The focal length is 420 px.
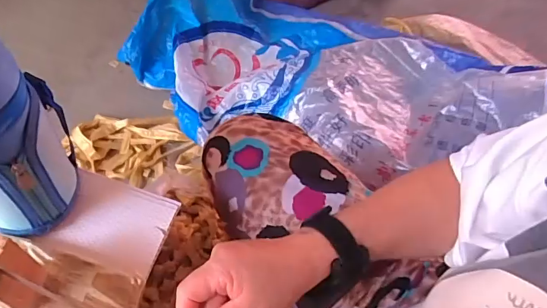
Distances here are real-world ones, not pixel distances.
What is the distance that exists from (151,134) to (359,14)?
2.469 ft

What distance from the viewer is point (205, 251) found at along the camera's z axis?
1.987ft

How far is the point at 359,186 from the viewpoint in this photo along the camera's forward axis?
19.39 inches

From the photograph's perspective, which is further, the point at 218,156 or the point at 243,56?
the point at 243,56

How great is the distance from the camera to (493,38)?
39.69 inches

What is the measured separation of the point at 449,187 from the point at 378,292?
5.10 inches

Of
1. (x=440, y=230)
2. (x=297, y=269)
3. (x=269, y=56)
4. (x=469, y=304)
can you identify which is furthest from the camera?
(x=269, y=56)

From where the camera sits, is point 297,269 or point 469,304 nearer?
point 469,304

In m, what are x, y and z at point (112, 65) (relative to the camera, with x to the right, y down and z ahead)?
(-0.406, -0.224, 0.994)

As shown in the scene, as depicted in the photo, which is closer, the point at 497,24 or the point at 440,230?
the point at 440,230

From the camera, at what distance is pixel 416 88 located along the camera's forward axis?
2.767ft

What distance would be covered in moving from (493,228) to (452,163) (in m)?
0.064

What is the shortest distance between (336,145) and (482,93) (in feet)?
0.774

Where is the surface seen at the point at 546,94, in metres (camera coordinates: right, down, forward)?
(0.375, -0.086, 0.656)

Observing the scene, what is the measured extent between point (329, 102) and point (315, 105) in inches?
1.02

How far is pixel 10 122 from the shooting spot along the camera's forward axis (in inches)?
11.50

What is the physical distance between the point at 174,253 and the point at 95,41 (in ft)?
2.245

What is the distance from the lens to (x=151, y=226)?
0.396m

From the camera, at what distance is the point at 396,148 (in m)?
0.740

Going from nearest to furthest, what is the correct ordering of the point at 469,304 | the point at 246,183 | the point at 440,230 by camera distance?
the point at 469,304, the point at 440,230, the point at 246,183

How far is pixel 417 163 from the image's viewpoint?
0.712 metres

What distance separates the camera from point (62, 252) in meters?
0.352

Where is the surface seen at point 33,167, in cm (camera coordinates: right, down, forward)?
(-19.2, 1.1, 30.8)
